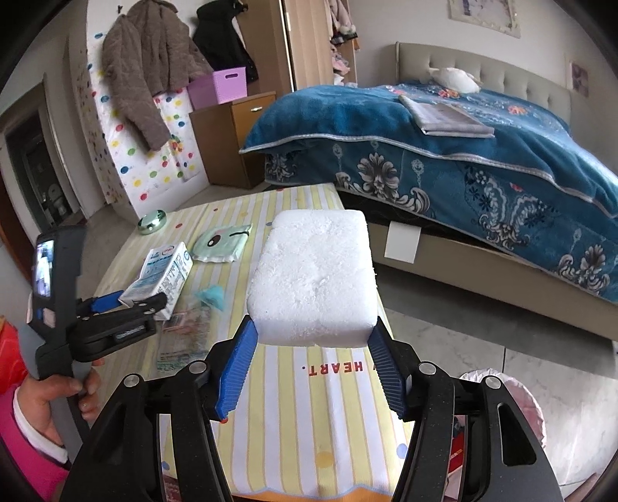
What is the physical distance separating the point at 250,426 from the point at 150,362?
0.137 meters

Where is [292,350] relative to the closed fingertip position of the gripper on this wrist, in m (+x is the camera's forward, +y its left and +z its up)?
(0.080, 0.019, -0.045)

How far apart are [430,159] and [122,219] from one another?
7.005 feet

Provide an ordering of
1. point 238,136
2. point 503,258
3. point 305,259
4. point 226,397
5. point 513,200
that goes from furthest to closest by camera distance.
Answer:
point 238,136 > point 503,258 > point 513,200 > point 305,259 > point 226,397

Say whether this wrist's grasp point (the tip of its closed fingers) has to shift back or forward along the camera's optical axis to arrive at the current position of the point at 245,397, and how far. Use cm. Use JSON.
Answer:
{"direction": "forward", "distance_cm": 4.7}

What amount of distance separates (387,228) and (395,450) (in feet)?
1.640

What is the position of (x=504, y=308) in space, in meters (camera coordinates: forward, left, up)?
(0.632, -0.684, -0.163)

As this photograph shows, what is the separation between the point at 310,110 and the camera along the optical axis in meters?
0.414

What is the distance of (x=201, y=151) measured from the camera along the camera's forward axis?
4.624 feet

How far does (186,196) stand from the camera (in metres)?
1.461

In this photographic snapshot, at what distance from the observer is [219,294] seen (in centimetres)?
26.7

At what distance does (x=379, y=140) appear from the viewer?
38.2 cm

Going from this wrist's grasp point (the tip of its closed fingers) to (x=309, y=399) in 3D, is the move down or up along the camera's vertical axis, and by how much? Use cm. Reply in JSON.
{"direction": "down", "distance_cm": 7.6}

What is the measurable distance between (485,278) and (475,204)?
24.1 centimetres

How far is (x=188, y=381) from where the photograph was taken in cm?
6.6

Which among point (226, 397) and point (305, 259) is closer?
point (226, 397)

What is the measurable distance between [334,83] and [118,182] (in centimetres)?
178.8

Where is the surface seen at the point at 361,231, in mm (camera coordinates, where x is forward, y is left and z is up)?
(152, -32, 20)

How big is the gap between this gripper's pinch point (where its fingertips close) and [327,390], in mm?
86

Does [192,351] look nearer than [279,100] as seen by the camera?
Yes

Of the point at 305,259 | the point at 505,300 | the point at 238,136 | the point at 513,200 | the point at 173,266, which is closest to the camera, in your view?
the point at 305,259

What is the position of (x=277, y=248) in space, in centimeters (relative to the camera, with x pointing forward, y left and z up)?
(14.3, 2.1, 0.9)

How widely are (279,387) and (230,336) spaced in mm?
75

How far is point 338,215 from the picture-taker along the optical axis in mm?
163

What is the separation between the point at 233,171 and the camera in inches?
55.26

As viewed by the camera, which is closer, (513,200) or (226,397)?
(226,397)

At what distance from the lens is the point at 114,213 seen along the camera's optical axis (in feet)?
5.441
